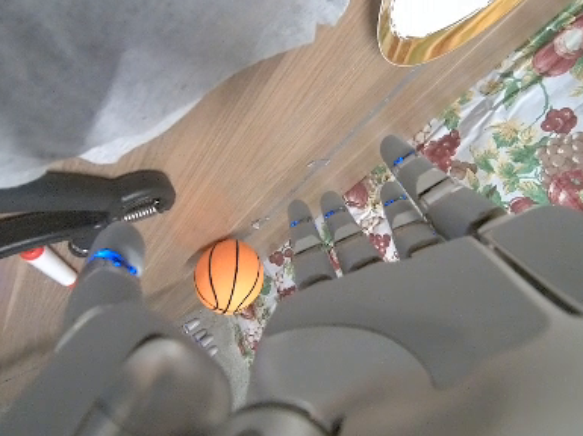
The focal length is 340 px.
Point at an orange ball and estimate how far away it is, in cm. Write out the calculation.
Location: (230, 271)
Endpoints: (205, 253), (252, 300)
Span in the image = √((252 − 205)² + (300 − 253)²) = 66 px
True span ≈ 10.4 cm
Distance from the camera = focal length × true span ÷ span in the image = 340 × 10.4 ÷ 66 = 53.6 cm
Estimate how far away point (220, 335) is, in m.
1.033
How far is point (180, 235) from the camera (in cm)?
45.6
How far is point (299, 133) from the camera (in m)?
0.379
